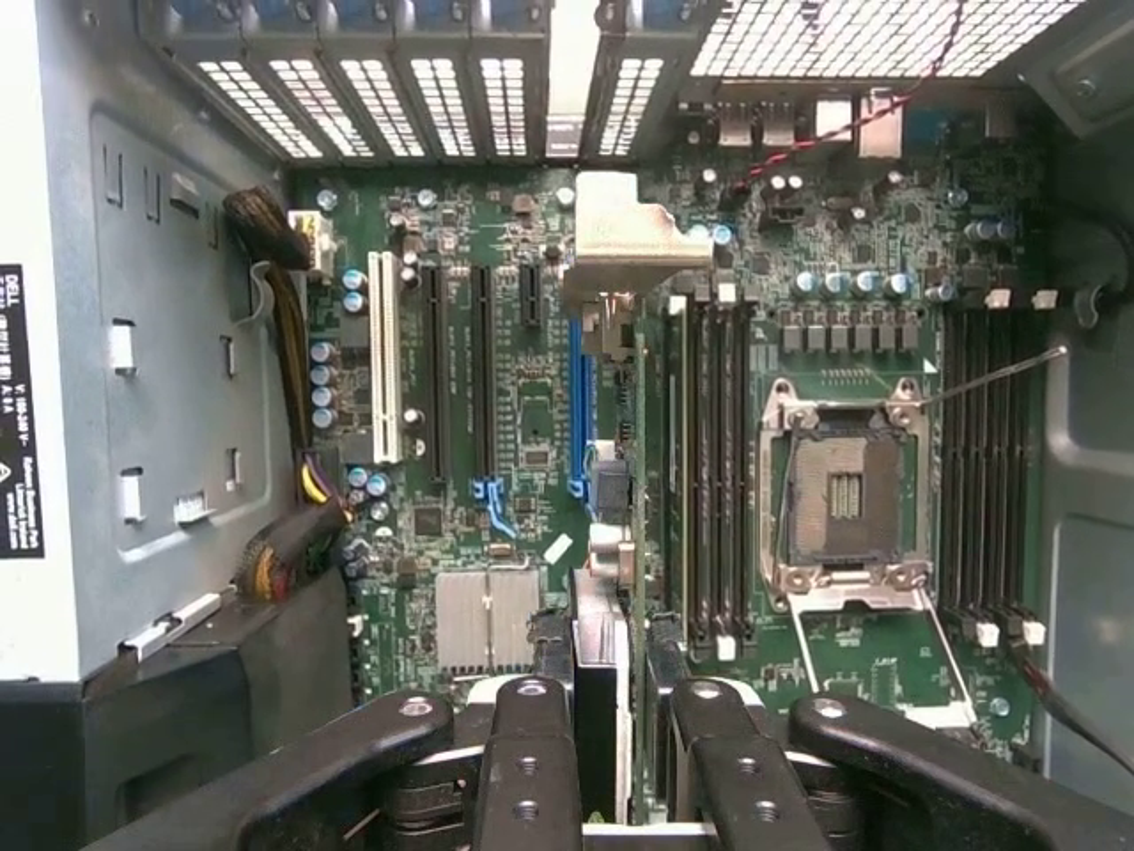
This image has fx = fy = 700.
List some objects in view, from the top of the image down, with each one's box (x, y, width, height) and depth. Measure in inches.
1. green motherboard: [294, 113, 750, 642]; 11.7 in
2. black cable bundle: [223, 186, 128, 415]; 9.1 in
3. metal CPU socket: [787, 431, 117, 133]; 12.1 in
4. black cable bundle: [1008, 640, 126, 135]; 11.3 in

